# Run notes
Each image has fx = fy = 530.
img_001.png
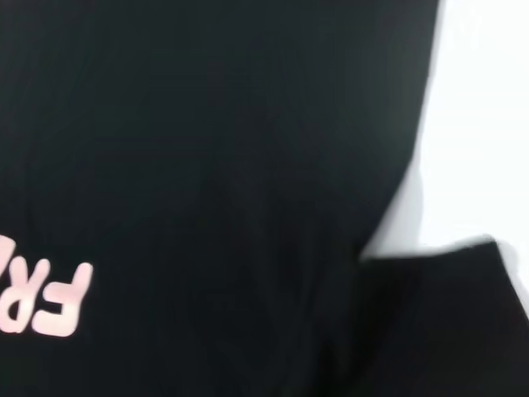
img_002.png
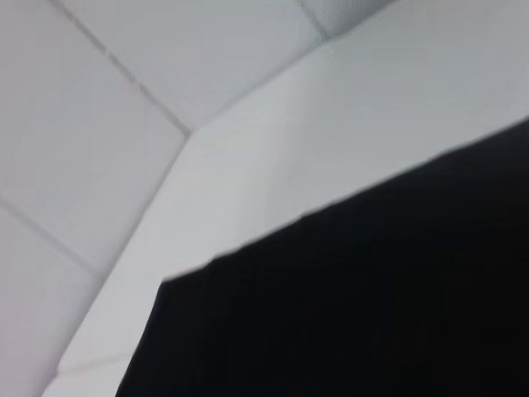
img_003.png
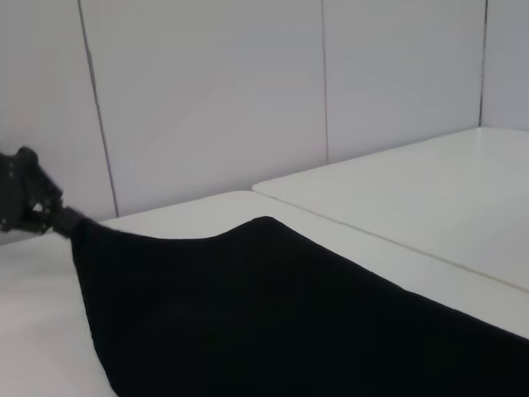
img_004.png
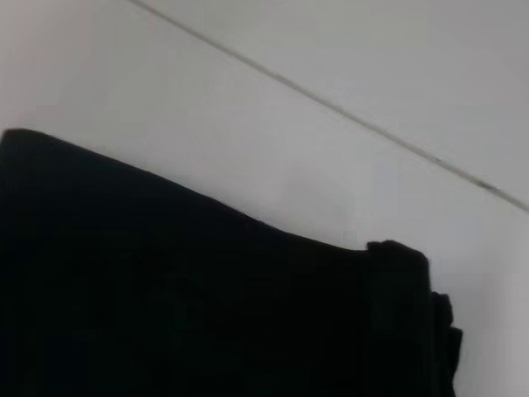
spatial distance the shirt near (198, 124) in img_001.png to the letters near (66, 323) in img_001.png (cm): 15
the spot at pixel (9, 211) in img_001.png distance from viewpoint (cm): 38
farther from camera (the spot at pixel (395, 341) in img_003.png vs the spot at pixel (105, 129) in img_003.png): spot at pixel (105, 129) in img_003.png
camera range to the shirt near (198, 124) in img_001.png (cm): 34
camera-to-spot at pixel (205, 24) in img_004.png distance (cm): 36
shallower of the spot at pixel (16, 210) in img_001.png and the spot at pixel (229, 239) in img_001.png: spot at pixel (229, 239) in img_001.png
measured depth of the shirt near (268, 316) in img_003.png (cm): 43
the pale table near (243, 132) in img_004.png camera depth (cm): 32
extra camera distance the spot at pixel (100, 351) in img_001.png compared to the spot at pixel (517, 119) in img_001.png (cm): 5
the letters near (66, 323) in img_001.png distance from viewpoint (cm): 32
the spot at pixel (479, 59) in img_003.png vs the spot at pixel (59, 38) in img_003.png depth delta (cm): 41
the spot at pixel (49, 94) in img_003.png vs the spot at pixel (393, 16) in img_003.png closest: spot at pixel (49, 94) in img_003.png
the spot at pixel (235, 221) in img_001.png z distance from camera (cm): 30
